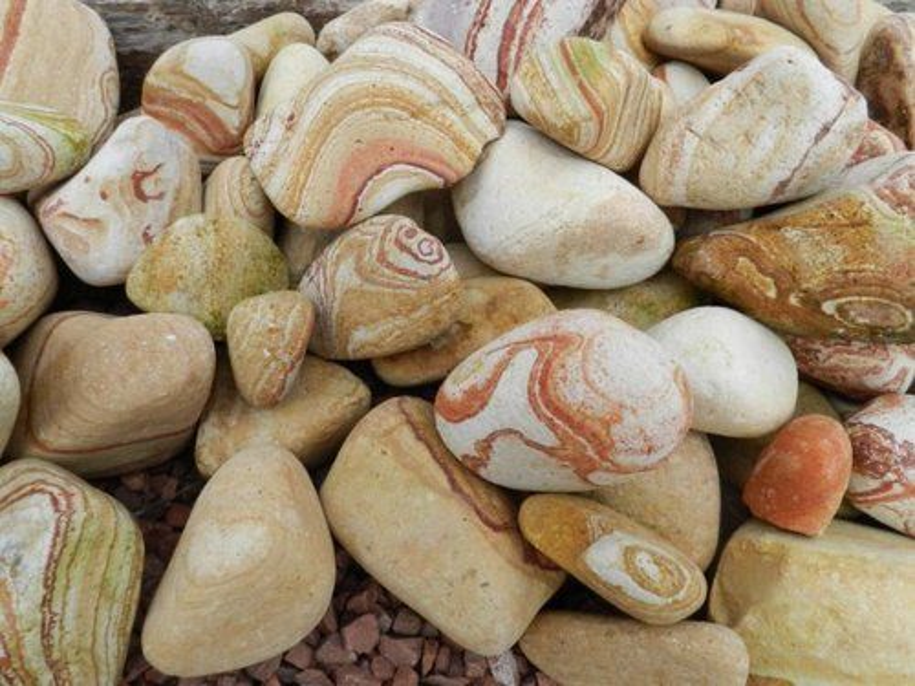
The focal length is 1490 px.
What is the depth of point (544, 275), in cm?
71.6
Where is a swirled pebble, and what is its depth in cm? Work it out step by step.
Location: (365, 136)
Endpoints: (262, 185), (484, 77)
Span in the image = √((484 - 262)² + (185 - 77)²) = 247 px
Actual span ≈ 11.7 cm
Depth = focal length × actual span / span in the image = 1490 × 11.7 / 247 = 70.6 cm
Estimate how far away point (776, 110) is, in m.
0.69
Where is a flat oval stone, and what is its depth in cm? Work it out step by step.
Location: (447, 536)
Endpoints: (352, 432), (522, 632)
Span in the image = √((522 - 352)² + (632 - 432)²) = 262 px
Actual span ≈ 11.5 cm
Depth = focal length × actual span / span in the image = 1490 × 11.5 / 262 = 65.4 cm
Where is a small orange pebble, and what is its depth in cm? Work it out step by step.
Location: (802, 476)
Endpoints: (773, 524), (833, 419)
Span in the image = √((833 - 773)² + (524 - 419)²) = 121 px
Actual span ≈ 5.4 cm
Depth = focal length × actual span / span in the image = 1490 × 5.4 / 121 = 66.5 cm
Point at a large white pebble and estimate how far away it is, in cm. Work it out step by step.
Location: (559, 216)
Endpoints: (462, 182), (668, 257)
Span in the image = √((668 - 462)² + (257 - 182)²) = 219 px
Actual span ≈ 10.4 cm
Depth = focal length × actual span / span in the image = 1490 × 10.4 / 219 = 70.8 cm
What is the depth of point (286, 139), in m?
0.71
